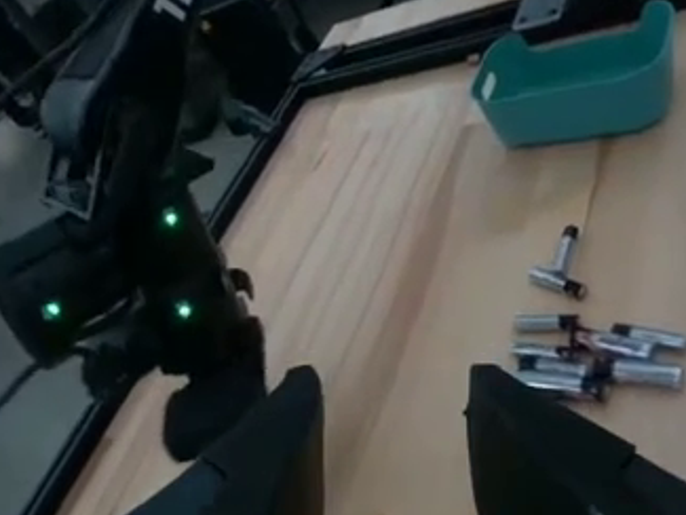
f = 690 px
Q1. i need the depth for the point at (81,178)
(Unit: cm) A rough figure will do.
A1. Approx. 37 centimetres

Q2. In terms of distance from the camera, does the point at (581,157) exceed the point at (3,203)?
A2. No

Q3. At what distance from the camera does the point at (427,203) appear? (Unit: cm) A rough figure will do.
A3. Approx. 61 centimetres

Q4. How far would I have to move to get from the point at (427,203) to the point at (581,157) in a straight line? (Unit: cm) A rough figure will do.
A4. Approx. 13 centimetres

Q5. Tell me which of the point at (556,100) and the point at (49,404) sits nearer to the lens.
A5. The point at (556,100)

